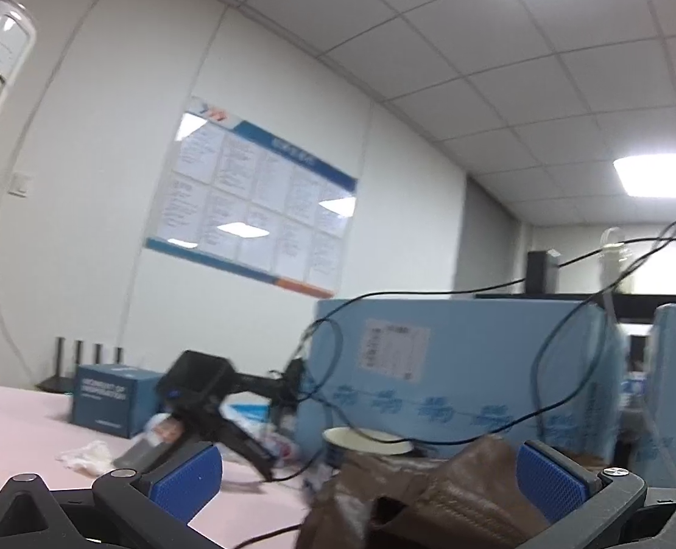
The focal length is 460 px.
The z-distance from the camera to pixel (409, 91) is 8.9 feet.
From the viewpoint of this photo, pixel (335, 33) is 7.5 feet away.
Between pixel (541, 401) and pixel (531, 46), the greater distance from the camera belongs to pixel (531, 46).
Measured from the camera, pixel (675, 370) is 1.1 feet away.
